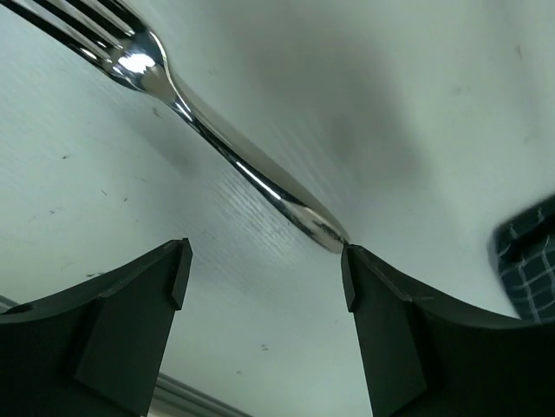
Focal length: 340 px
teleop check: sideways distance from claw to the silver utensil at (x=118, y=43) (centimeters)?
Something like 5.5 cm left.

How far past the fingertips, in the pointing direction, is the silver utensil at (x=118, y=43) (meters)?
Roughly 0.049 m.

